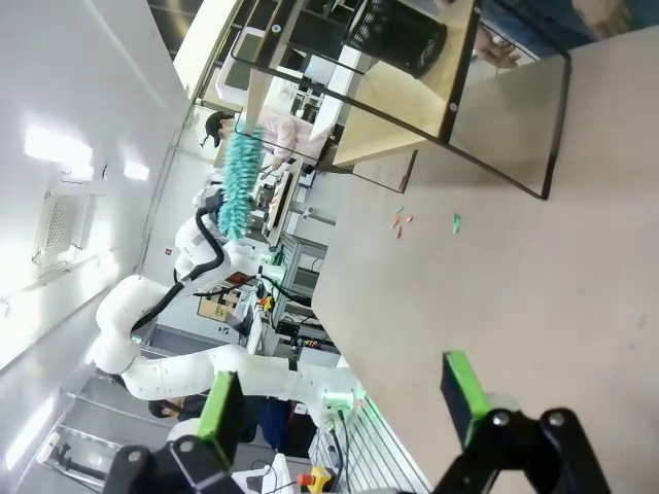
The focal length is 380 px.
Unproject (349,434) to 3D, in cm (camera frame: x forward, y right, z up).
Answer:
(87.6, 6.6, -44.4)

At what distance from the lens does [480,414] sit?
96 mm

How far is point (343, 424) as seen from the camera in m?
0.91

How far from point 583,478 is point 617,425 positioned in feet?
0.81

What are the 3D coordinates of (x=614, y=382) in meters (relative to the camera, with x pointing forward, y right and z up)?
(0.235, 0.244, -0.104)

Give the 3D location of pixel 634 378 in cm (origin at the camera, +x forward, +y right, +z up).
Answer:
(21.5, 25.0, -9.6)

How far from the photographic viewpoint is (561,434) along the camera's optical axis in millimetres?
77

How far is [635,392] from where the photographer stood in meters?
0.21

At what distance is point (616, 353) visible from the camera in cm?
24.3

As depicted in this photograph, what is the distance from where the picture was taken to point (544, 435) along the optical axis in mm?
81

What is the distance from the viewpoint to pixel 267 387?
0.88 metres

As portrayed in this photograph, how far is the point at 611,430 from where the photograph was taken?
0.720 ft

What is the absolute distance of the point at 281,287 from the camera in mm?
2058
